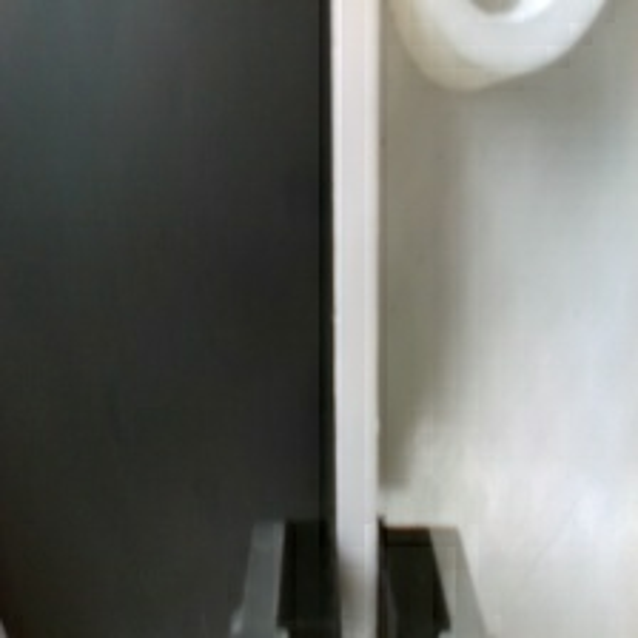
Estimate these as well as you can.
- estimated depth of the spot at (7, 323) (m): 0.12
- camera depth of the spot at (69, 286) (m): 0.12
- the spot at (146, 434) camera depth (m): 0.12
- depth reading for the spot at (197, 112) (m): 0.11
